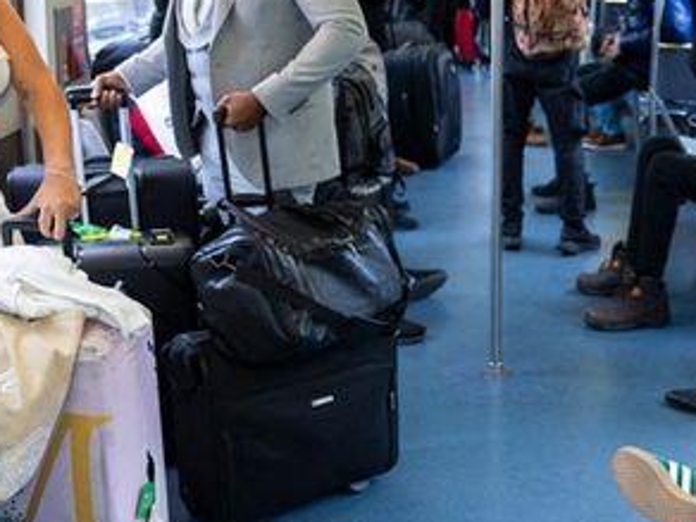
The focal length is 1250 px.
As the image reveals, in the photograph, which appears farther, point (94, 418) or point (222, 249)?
point (222, 249)

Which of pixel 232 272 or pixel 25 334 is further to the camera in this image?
pixel 232 272

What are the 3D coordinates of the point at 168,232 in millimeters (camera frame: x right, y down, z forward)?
(-554, -91, 4003)

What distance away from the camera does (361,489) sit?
13.0 feet

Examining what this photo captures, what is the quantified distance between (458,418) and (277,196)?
1.10 metres

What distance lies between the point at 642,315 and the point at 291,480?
2.17 metres

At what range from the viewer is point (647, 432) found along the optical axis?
431 centimetres

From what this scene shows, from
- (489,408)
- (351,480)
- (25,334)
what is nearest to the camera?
(25,334)

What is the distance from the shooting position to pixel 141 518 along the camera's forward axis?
3061 mm

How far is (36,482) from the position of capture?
292cm

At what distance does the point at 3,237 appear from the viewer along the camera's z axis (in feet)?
11.0

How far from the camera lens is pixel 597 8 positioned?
33.5 ft

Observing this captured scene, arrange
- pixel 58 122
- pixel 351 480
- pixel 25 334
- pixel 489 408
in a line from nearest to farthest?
1. pixel 25 334
2. pixel 58 122
3. pixel 351 480
4. pixel 489 408

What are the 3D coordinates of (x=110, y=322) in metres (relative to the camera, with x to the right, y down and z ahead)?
(-0.52, 0.14, 2.86)

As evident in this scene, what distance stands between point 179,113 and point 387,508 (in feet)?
4.66

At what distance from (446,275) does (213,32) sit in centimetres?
249

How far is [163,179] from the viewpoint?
4.55 meters

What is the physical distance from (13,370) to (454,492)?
5.50ft

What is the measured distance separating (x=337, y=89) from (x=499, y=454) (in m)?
1.94

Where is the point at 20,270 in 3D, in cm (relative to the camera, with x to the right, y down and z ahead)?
(-71, 2, 287)

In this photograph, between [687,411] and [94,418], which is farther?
[687,411]

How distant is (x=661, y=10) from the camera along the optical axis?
637 cm

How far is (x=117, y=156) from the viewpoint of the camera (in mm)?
3449
